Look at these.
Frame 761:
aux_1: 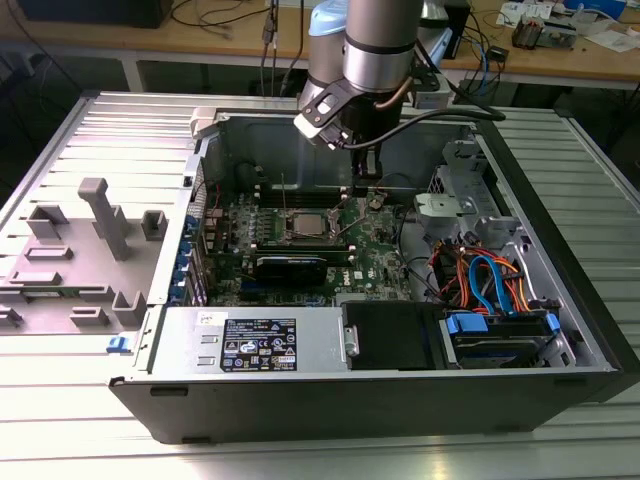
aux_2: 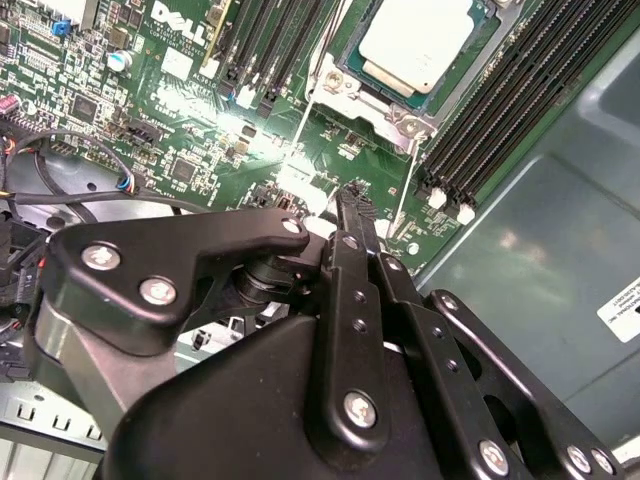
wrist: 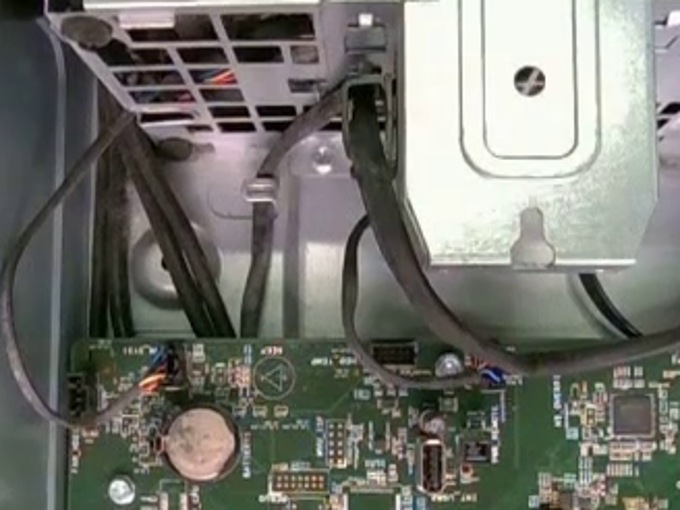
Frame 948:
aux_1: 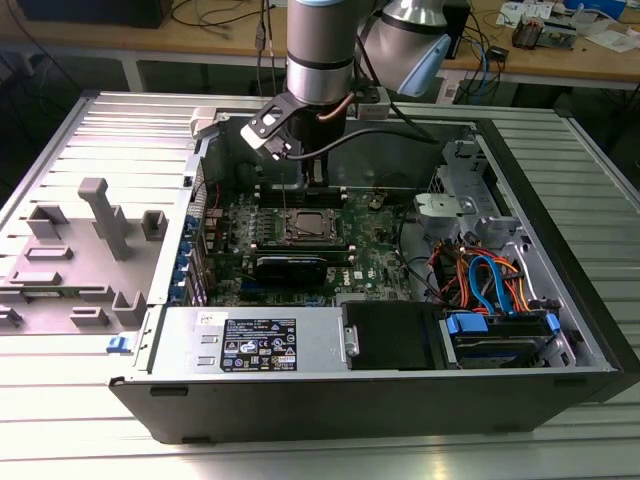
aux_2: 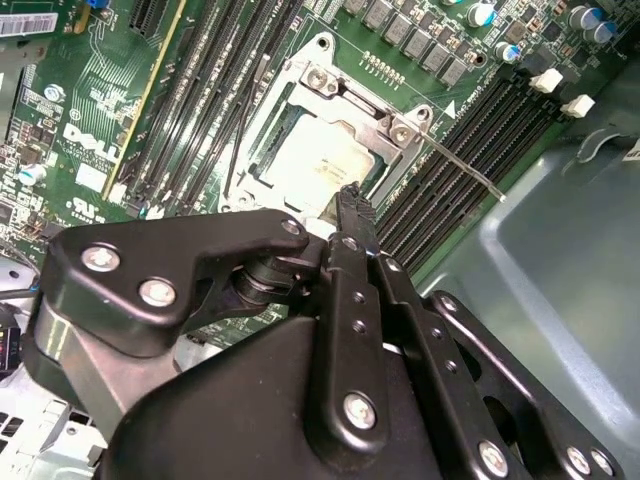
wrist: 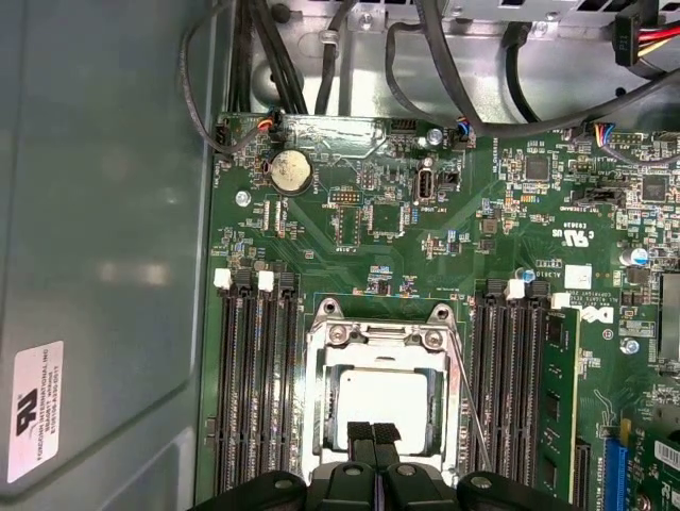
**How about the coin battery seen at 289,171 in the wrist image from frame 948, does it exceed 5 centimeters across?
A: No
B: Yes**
A

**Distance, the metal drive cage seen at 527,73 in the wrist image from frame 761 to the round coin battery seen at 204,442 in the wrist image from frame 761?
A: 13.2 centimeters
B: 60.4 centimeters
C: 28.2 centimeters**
A

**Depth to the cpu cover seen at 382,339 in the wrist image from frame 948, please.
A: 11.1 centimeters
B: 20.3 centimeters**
B

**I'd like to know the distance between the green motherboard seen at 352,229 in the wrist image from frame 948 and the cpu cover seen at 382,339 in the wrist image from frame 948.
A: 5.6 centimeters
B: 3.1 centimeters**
A

